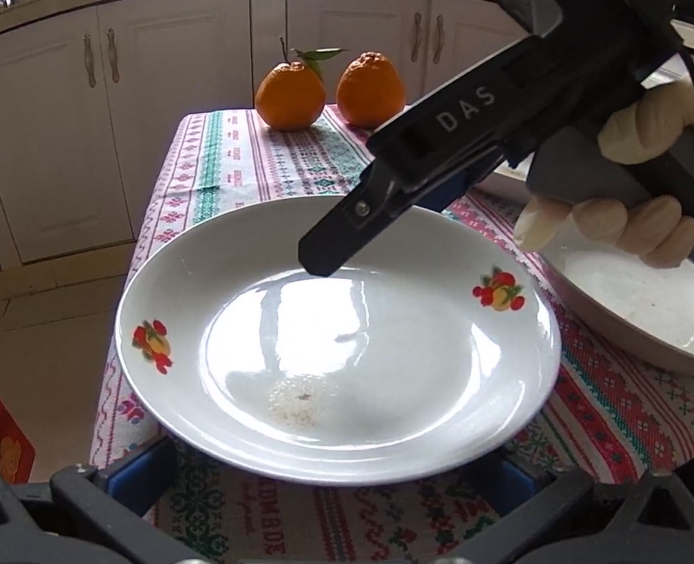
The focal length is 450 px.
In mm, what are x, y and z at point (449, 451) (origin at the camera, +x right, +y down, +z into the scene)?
(32, 51, 126)

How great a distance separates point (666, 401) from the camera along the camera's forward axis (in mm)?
175

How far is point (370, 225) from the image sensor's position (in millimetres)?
156

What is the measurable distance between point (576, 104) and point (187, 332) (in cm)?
18.6

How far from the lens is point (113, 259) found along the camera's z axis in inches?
46.17

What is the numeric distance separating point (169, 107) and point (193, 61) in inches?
5.21

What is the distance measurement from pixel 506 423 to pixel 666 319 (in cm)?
18.5

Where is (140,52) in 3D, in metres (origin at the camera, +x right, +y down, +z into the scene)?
(-0.486, -0.577, 0.897)

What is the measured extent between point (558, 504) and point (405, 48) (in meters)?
1.229

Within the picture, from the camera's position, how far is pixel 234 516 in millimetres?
126

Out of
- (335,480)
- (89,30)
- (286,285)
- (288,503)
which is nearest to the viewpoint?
(335,480)

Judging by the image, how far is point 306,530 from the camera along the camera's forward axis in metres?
0.123

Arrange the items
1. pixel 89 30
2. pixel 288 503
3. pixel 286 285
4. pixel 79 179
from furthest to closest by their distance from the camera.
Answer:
1. pixel 79 179
2. pixel 89 30
3. pixel 286 285
4. pixel 288 503

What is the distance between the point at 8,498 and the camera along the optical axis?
6.2 cm

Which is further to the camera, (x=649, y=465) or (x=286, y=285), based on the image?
(x=286, y=285)

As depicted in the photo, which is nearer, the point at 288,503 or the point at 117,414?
the point at 288,503

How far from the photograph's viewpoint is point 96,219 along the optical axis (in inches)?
43.24

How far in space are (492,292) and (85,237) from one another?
48.18 inches

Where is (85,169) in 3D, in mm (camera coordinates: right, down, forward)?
(-684, -320, 1009)

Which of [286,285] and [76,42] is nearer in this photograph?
[286,285]

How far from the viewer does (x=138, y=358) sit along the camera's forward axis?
146mm

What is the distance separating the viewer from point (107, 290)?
1151 millimetres

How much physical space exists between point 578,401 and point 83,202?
1.236 metres
